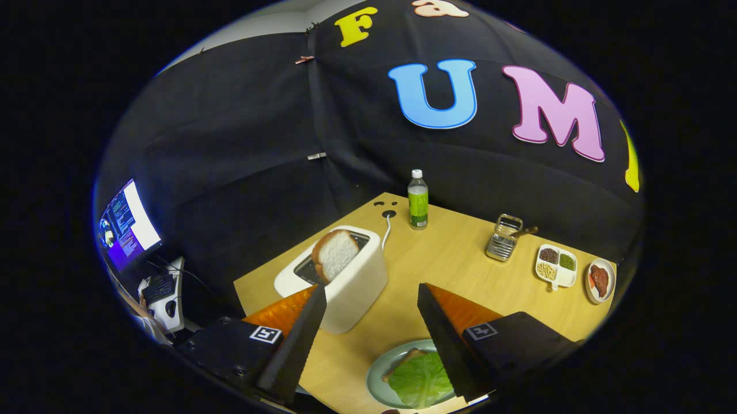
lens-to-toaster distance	31 cm
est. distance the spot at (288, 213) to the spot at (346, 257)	72 cm
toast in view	yes
